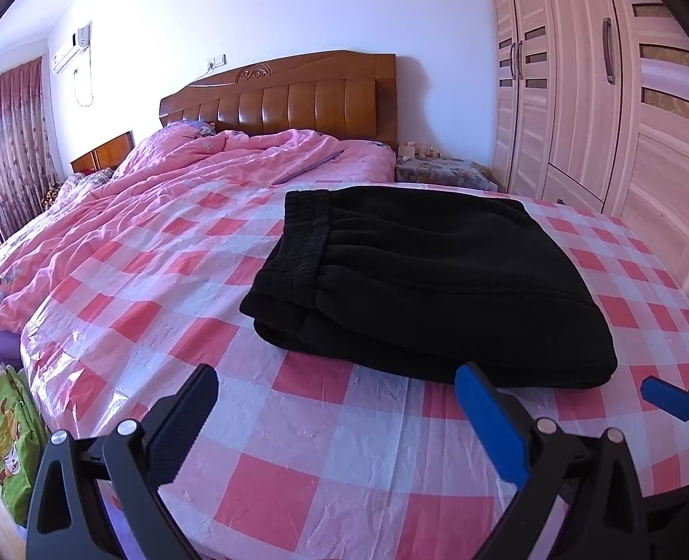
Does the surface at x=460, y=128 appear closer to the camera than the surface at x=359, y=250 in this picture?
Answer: No
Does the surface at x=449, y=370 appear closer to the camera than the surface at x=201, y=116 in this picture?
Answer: Yes
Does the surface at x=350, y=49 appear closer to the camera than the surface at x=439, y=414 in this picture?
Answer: No
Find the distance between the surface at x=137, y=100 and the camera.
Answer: 161 centimetres
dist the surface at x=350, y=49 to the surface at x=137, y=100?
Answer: 183 centimetres
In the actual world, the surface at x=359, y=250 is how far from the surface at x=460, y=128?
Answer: 168 centimetres
